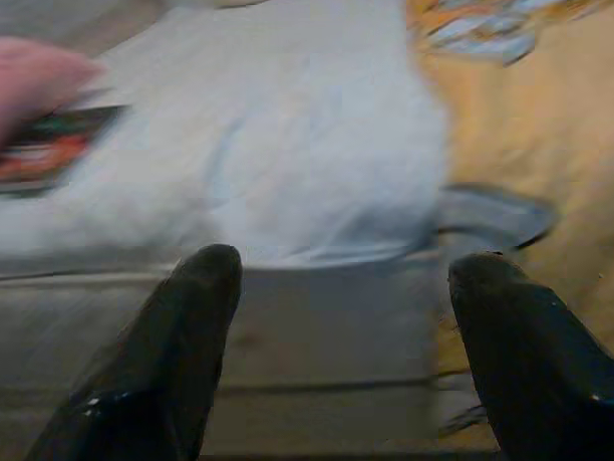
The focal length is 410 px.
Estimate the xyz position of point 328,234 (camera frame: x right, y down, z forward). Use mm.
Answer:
(23, 4, 425)

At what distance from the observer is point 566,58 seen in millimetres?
471

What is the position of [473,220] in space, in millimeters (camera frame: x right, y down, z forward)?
(170, -10, 415)

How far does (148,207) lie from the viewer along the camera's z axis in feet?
1.56

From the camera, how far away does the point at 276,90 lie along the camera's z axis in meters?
0.64

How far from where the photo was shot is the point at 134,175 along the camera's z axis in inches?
19.93

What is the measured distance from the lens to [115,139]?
0.58 metres

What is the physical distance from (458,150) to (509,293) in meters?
0.39

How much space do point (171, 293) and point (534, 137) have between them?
44.6cm

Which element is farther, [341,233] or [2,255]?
[2,255]

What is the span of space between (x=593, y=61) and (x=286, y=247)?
399 mm

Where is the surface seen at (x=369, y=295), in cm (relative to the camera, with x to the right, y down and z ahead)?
(7.1, 7.3, 45.8)

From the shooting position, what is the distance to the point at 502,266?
0.291 ft

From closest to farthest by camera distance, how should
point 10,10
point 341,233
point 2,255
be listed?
point 341,233, point 2,255, point 10,10

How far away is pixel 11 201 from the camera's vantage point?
1.709 ft

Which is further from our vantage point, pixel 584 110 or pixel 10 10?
pixel 10 10

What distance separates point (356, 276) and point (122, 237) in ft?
0.89

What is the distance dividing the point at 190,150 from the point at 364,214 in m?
0.25

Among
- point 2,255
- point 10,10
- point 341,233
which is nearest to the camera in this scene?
point 341,233

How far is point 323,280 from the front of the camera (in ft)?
1.44

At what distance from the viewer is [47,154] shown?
1.866 feet

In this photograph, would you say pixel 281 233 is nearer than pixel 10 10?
Yes

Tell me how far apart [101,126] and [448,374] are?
611mm
